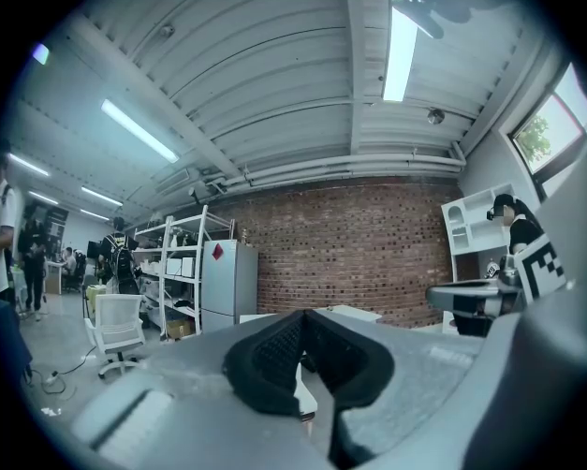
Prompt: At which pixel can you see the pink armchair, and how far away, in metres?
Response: Pink armchair not found

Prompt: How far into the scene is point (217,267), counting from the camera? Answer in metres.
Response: Approx. 1.45 m

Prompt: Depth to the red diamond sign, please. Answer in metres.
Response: Approx. 1.49 m

